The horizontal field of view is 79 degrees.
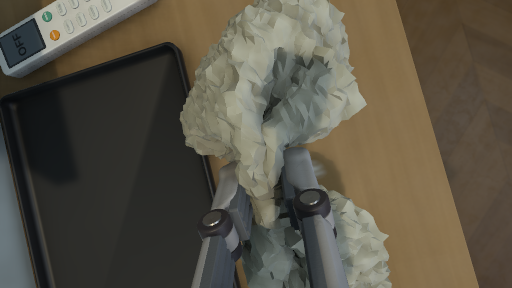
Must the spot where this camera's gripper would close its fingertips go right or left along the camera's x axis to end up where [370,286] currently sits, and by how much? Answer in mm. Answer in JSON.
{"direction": "right", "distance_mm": 53}

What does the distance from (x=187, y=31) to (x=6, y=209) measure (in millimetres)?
272

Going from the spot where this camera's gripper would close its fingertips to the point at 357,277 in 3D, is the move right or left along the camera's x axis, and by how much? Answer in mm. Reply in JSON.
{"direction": "right", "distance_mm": 44}

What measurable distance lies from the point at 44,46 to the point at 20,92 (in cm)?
5.5

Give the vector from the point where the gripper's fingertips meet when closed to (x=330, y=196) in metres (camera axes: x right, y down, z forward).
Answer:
(0.031, 0.006, 0.019)

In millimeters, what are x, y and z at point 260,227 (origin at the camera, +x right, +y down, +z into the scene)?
(2, 34, 126)

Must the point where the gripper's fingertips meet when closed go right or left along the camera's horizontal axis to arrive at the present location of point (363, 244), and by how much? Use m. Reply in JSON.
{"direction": "right", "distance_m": 0.044}

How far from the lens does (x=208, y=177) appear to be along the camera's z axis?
29.7 cm

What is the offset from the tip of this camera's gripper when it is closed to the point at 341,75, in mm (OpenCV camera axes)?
(31, -47, 2)

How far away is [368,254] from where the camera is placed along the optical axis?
0.141 metres

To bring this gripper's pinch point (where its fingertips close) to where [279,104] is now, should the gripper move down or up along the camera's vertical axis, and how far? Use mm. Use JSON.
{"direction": "up", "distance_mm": 35}

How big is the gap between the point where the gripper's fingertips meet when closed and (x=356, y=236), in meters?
0.045

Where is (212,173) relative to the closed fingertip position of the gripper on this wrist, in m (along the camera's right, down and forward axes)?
(-0.047, 0.010, 0.181)

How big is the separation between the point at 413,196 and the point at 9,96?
16.59 inches

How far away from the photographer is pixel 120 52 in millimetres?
333

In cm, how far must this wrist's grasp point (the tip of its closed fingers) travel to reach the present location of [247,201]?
1.0

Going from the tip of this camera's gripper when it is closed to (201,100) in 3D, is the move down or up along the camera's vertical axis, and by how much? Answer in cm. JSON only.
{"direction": "up", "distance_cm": 3.8}

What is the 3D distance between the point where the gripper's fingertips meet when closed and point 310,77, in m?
0.050

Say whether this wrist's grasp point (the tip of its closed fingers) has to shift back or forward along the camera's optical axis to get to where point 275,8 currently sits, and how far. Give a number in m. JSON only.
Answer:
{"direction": "forward", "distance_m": 0.020}

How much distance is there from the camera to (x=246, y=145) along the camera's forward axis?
120mm
